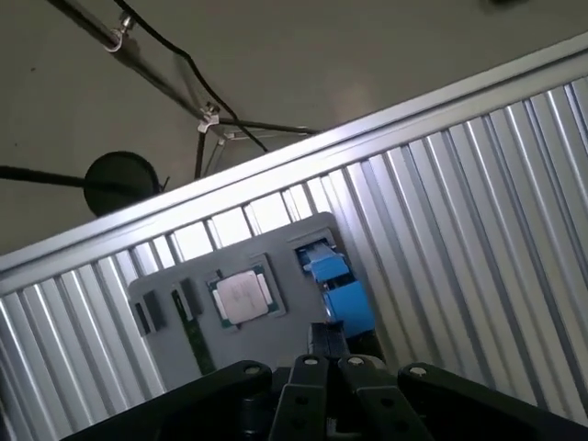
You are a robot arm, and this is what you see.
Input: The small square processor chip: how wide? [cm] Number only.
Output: 5.0
